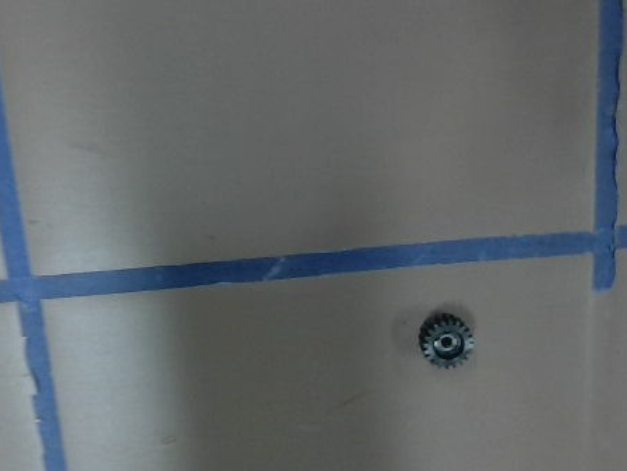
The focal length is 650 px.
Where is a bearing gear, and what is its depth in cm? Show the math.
Pixel: (444, 337)
Opposite edges: (425, 320), (464, 360)
Size in pixels = sqrt((464 - 425)^2 + (360 - 320)^2) = 56 px
Actual size: about 2.3 cm
Depth = focal length * actual size / size in pixels = 650 * 2.3 / 56 = 26.7 cm
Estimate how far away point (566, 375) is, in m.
0.285
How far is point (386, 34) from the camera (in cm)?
25.2
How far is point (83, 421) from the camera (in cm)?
28.2
